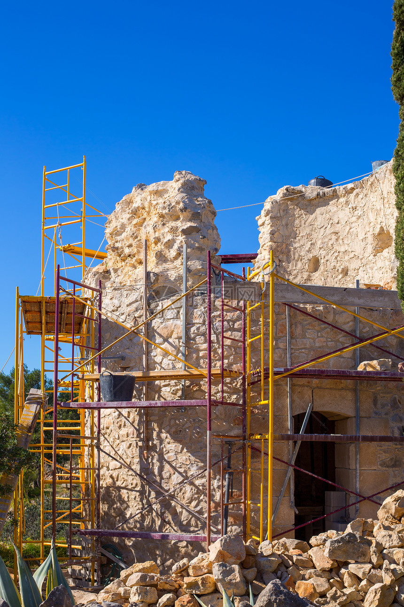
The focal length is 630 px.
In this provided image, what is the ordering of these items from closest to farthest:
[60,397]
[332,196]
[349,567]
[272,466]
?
[349,567]
[272,466]
[332,196]
[60,397]

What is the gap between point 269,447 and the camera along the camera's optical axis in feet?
23.5

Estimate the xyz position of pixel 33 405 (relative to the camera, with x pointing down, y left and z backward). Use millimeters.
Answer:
(1434, 2382, -8898)

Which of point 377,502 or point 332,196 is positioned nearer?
point 377,502

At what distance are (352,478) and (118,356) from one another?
144 inches

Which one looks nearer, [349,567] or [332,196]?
[349,567]

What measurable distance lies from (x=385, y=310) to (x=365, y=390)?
1199mm

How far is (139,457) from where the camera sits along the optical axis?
28.5ft

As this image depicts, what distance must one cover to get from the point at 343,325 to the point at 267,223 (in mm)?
4745

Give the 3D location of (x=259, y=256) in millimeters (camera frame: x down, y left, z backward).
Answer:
(-946, -1155, -12766)

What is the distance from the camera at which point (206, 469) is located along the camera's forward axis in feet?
26.6

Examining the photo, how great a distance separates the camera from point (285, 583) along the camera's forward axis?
5898 millimetres

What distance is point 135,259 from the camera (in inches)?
388

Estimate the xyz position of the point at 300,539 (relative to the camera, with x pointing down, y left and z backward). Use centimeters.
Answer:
(418, -176, -1121)

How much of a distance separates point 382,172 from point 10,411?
11.3 m

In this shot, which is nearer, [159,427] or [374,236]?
[159,427]

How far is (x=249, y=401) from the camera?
841cm

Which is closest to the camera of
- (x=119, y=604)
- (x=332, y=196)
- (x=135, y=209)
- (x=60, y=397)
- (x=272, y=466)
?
(x=119, y=604)

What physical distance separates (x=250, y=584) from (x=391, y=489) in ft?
10.6

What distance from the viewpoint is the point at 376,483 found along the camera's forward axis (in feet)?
27.5

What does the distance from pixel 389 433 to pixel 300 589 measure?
3297 mm

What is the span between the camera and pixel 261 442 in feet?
26.3

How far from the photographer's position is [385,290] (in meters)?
8.05
